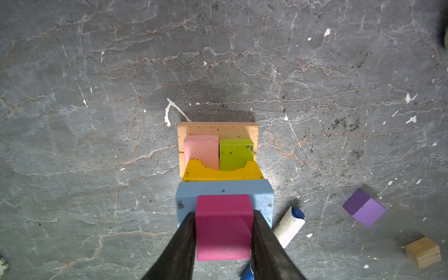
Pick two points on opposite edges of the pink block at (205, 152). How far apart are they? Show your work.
Actual span ~ 2.9 cm
Edges: (184, 152), (218, 152)
Apparent span = 218 - 184 = 34 px
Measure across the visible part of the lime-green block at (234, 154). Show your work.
Actual span ~ 3.0 cm
Edges: (219, 154), (253, 154)
Apparent span = 253 - 219 = 34 px
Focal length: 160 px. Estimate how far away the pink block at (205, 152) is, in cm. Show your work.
Distance from the camera = focal length * actual span / apparent span = 160 * 2.9 / 34 = 13.6 cm
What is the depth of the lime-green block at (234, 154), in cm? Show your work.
Distance from the camera = focal length * actual span / apparent span = 160 * 3.0 / 34 = 14.1 cm
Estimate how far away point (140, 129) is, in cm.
15.5
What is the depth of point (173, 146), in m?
0.161
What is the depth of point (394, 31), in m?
0.143
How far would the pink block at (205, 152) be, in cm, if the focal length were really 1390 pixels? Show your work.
Distance from the camera = focal length * actual span / apparent span = 1390 * 2.9 / 34 = 118.6 cm
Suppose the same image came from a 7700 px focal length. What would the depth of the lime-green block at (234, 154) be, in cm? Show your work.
Distance from the camera = focal length * actual span / apparent span = 7700 * 3.0 / 34 = 679.4 cm
